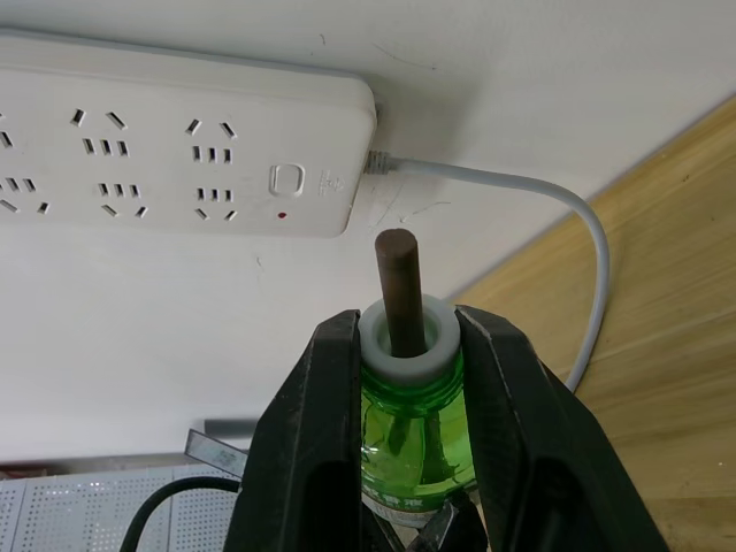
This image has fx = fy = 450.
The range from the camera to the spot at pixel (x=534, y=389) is 2.7 in.
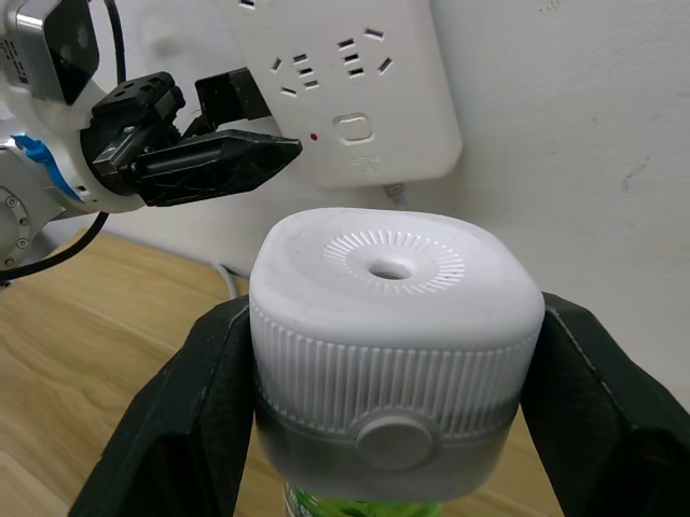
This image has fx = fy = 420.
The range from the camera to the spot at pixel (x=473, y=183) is 9.0 in.
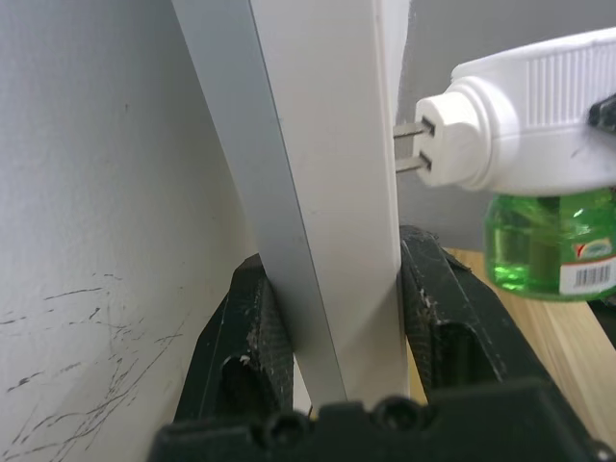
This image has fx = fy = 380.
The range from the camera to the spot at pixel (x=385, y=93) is 2.4 in.
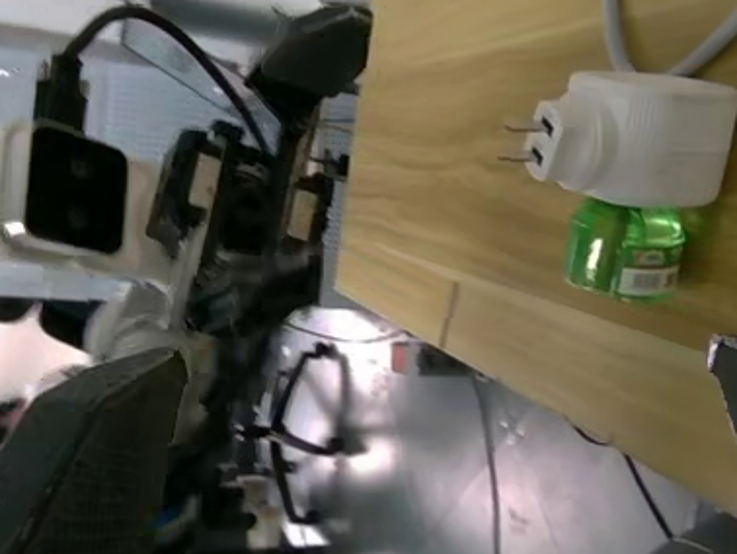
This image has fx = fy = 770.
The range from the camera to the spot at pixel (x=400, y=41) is 23.2 in.
